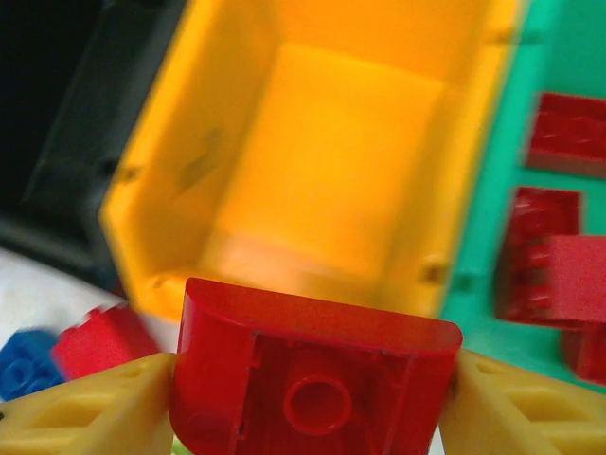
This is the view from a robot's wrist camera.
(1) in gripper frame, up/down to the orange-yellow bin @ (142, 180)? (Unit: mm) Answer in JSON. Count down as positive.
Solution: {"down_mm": -30}
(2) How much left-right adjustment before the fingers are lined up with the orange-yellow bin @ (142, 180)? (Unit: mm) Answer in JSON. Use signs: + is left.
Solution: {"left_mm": 60}
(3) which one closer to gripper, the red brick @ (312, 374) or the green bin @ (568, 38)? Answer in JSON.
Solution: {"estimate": "red brick"}
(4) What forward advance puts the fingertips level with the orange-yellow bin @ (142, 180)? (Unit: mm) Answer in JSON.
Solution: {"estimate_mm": 64}
